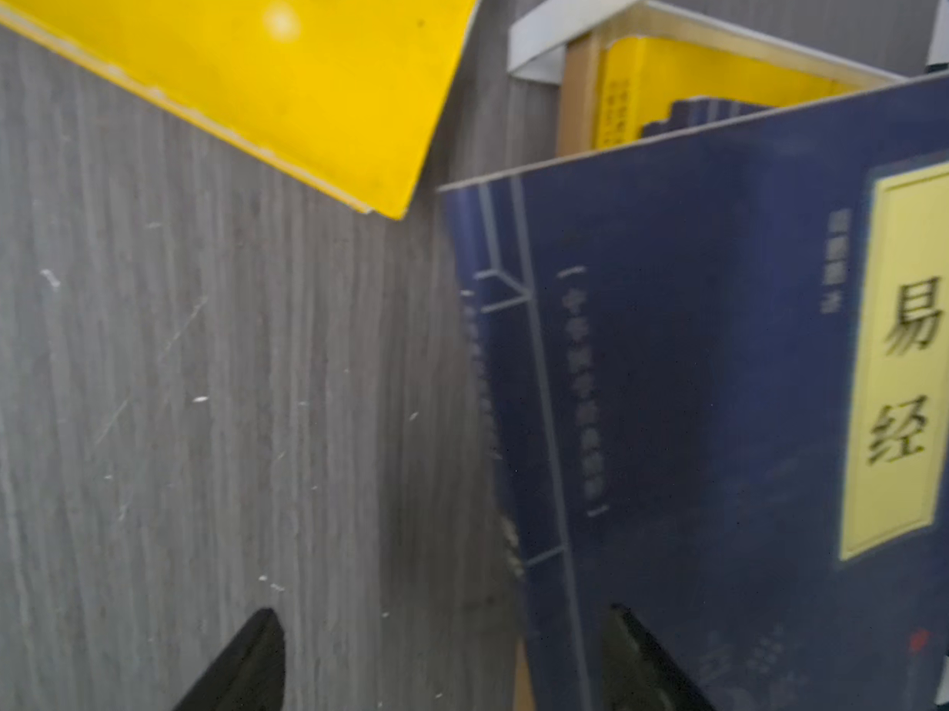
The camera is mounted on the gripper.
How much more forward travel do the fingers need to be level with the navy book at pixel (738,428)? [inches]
1.4
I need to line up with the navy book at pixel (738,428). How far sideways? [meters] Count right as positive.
0.069
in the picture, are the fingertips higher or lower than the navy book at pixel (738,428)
lower
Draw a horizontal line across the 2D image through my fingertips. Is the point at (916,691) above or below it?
below
